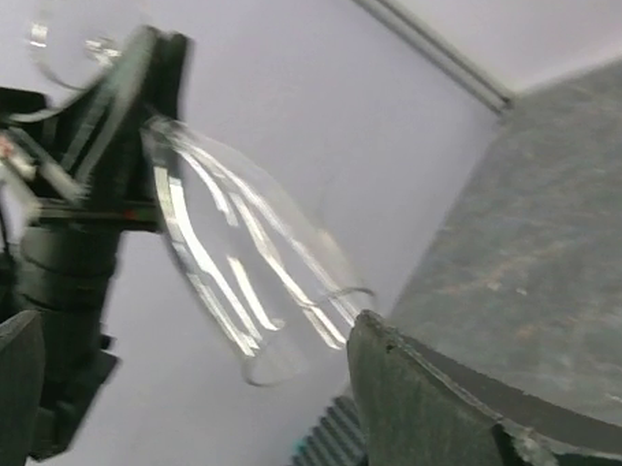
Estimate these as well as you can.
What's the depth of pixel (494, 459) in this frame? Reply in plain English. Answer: 79 mm.
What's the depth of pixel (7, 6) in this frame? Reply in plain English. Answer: 763 mm.
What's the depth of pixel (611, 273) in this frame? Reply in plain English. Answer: 582 mm.
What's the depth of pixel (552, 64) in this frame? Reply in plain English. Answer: 906 mm.
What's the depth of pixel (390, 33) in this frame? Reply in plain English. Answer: 968 mm.
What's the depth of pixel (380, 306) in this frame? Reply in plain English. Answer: 949 mm.
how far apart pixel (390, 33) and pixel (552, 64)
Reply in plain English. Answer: Close to 234 mm.
